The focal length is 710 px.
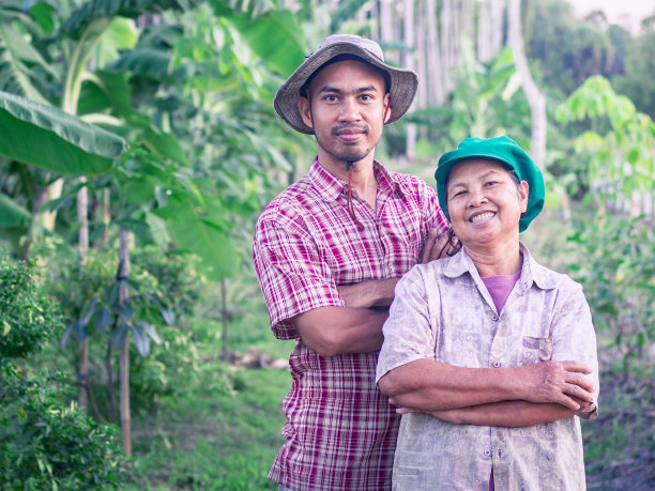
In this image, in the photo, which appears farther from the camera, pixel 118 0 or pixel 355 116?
pixel 118 0

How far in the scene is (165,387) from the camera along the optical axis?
4781 millimetres

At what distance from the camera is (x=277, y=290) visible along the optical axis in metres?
2.24

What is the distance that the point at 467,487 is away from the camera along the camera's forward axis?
191 cm

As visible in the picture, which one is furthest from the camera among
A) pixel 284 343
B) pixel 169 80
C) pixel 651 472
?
pixel 284 343

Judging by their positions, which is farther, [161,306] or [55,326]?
[161,306]

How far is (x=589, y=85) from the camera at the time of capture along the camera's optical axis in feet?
25.8

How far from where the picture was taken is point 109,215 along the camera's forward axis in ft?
18.4

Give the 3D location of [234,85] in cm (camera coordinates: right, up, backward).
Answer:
(-89, 154, -677)

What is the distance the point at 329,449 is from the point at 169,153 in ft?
12.0

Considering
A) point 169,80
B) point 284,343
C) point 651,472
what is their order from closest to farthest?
point 651,472
point 169,80
point 284,343

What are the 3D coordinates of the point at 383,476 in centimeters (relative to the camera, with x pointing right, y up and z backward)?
(18, -75, -228)

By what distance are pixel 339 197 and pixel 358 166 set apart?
13cm

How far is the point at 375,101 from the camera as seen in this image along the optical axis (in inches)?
95.7

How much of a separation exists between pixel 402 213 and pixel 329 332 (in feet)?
1.87

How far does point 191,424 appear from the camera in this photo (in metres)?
5.68

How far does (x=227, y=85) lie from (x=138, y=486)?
388 centimetres

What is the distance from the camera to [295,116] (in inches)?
104

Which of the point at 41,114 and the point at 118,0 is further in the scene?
the point at 118,0

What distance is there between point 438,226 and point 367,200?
283mm

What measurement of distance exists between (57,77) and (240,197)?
1.73 metres

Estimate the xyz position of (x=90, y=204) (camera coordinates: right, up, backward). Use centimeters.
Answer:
(-201, 35, -599)

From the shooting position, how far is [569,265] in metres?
5.01
